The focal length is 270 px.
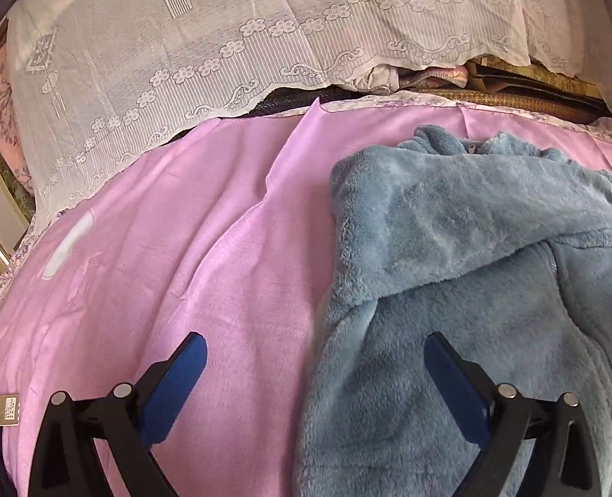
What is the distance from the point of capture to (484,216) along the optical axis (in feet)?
0.509

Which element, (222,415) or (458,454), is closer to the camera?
(458,454)

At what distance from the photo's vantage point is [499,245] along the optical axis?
0.136 metres

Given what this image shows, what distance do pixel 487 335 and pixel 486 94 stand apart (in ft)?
1.752

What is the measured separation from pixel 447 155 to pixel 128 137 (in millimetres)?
659

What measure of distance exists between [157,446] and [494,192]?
0.292 metres

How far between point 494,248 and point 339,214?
0.372ft

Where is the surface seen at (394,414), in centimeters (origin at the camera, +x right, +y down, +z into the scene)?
(3.9, 7.4, 9.7)

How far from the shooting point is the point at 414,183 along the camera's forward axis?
0.204 meters

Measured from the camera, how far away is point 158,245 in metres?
0.241

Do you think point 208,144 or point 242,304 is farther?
point 208,144

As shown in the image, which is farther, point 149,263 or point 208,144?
point 208,144

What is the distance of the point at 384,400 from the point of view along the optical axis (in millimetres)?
102

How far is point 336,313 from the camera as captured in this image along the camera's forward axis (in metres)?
0.141

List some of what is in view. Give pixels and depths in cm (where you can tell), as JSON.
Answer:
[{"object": "small paper tag", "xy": [4, 409]}, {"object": "blue fleece garment", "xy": [468, 246], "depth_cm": 14.7}]

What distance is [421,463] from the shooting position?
2.96 inches

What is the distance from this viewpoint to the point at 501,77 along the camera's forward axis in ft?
1.153

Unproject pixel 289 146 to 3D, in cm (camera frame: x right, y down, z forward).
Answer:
(-2.0, -12.6, 30.9)
